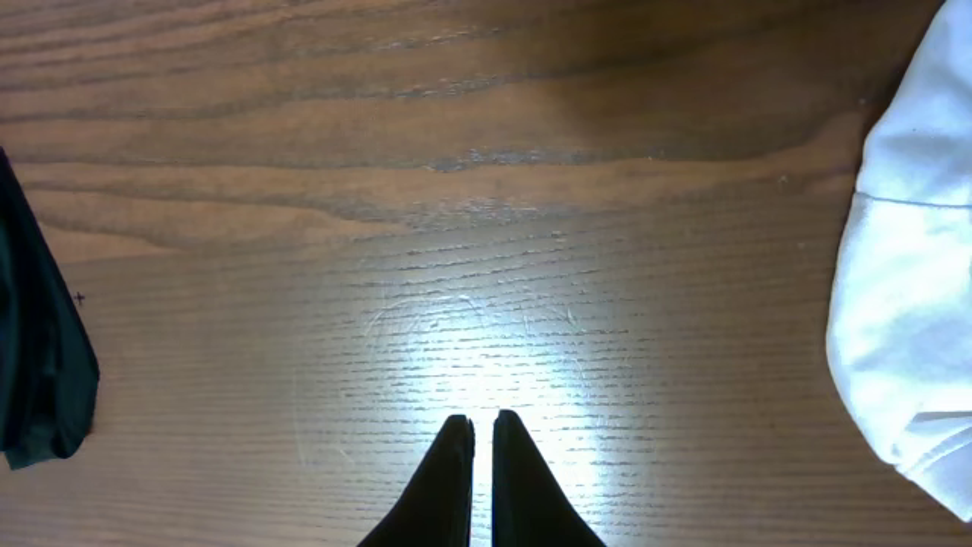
Query: Quick check: fingertips to the white garment located at column 899, row 331, along the approach axis, how far in millimeters? Return JSON.
Result: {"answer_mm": 64}
Query: How far is the black garment located at column 49, row 365 from the end effector fingertips in millimeters? Return JSON.
Result: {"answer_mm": 248}
Query: what sideways move puts the gripper in line with the white garment located at column 899, row 331 in millimeters? Return JSON. Count left as positive.
Result: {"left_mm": -134}
